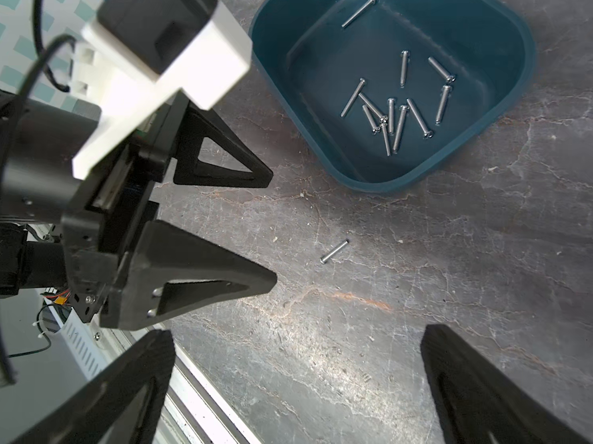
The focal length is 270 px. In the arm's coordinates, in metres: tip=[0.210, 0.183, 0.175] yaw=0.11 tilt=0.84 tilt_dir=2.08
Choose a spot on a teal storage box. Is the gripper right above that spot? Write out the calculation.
Teal storage box: pixel (432, 15)
Where the gripper would land: (373, 310)
Error right in the picture ≈ 0.078 m
Error up in the picture ≈ 0.248 m
Picture right, in the arm's axes = (cos(yaw), sin(yaw)) = (cos(0.11), sin(0.11)) = (0.994, 0.110)
Picture up, in the arm's axes = (-sin(yaw), cos(yaw)) = (-0.110, 0.994)
Move = error right × picture right + error up × picture up = 0.078 × (0.994, 0.110) + 0.248 × (-0.110, 0.994) = (0.050, 0.255) m
Target = tip + move = (0.210, 0.183) + (0.050, 0.255) = (0.260, 0.438) m
Distance to move = √(0.050² + 0.255²) = 0.260 m
Lined up (within 0.02 m)? 0.260 ≥ 0.02, so no
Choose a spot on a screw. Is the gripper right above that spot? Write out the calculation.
Screw: pixel (363, 80)
Where the gripper would land: (373, 310)
Error right in the picture ≈ 0.006 m, after correcting for the viewing angle (in raw pixels, the point is left of the landing spot)
Error up in the picture ≈ 0.220 m
Picture right, in the arm's axes = (cos(yaw), sin(yaw)) = (cos(0.11), sin(0.11)) = (0.994, 0.110)
Picture up, in the arm's axes = (-sin(yaw), cos(yaw)) = (-0.110, 0.994)
Move = error right × picture right + error up × picture up = 0.006 × (0.994, 0.110) + 0.220 × (-0.110, 0.994) = (-0.018, 0.219) m
Target = tip + move = (0.210, 0.183) + (-0.018, 0.219) = (0.192, 0.402) m
Distance to move = √((-0.018)² + 0.219²) = 0.220 m
Lined up (within 0.02 m)? 0.220 ≥ 0.02, so no
